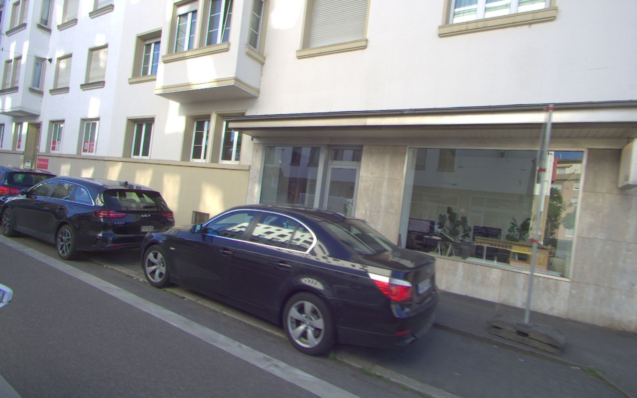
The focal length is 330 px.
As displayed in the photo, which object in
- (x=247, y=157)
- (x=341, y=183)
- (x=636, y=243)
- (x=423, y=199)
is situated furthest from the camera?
(x=341, y=183)

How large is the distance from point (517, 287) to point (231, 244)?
5.05 m

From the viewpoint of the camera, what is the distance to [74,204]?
6079 millimetres

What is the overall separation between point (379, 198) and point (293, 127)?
246 centimetres

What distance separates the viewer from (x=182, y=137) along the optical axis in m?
11.1

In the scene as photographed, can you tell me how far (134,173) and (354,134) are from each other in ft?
30.4

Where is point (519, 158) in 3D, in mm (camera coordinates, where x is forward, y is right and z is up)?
(11281, 6884, 1630)

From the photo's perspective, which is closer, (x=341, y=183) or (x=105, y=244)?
(x=105, y=244)

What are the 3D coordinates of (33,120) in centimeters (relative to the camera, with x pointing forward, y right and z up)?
(1772, -1550, 455)

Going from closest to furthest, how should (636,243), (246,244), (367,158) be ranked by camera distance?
(246,244), (636,243), (367,158)

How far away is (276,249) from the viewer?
156 inches

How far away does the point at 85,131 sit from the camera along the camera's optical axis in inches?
597

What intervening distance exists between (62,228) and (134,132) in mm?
8385

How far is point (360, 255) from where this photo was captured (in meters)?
3.56

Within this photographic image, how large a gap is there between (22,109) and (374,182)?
63.6ft

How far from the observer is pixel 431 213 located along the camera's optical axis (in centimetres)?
1154

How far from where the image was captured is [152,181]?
11.8 metres

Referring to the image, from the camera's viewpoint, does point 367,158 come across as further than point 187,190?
No

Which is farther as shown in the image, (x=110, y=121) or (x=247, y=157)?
(x=110, y=121)

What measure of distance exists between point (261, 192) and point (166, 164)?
4.43 metres

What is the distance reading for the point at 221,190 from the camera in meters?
9.91

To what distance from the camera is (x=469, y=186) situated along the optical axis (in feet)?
39.7

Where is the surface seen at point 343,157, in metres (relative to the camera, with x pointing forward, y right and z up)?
(13.55, 0.96, 2.03)
